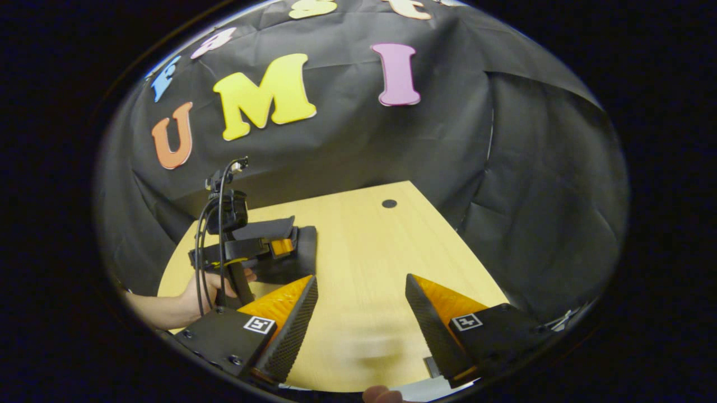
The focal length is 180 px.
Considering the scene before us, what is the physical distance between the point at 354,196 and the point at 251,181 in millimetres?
431

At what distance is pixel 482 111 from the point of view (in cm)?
50.8

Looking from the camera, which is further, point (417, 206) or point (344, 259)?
point (417, 206)

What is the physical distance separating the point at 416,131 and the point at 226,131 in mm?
720

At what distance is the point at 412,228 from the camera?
0.510 meters

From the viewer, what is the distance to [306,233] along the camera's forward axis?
501mm

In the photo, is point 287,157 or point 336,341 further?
point 287,157

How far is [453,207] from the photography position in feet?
2.721

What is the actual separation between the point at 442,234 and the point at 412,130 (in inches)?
16.73

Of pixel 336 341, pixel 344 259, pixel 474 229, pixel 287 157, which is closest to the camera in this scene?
pixel 336 341

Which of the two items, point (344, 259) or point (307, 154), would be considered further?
point (307, 154)

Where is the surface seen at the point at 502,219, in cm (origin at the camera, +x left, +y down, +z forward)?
(-65.1, 7.2, 63.0)

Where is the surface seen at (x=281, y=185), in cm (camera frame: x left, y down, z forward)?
(31.3, -9.2, 66.6)

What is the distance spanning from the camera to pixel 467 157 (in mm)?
653

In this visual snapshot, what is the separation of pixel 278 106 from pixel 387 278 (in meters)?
0.669

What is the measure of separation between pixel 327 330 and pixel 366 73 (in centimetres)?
80.0

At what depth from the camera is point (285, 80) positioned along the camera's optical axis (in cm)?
41.8

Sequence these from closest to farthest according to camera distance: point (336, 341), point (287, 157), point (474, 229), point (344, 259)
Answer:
point (336, 341) < point (344, 259) < point (287, 157) < point (474, 229)

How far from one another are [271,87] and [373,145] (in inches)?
17.60

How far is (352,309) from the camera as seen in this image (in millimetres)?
319

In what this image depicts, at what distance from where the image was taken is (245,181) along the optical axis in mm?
614

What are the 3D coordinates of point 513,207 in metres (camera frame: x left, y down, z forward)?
(-0.654, 0.010, 0.558)

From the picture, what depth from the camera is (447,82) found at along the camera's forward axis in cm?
45.0
